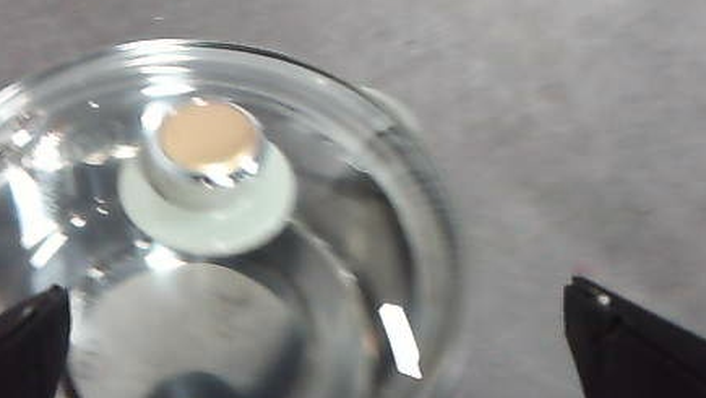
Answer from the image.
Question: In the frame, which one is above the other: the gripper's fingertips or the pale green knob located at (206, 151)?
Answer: the pale green knob located at (206, 151)

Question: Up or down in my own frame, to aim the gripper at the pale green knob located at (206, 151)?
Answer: down

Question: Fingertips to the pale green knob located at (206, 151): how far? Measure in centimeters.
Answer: 16.8 centimetres

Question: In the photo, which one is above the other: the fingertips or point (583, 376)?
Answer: the fingertips

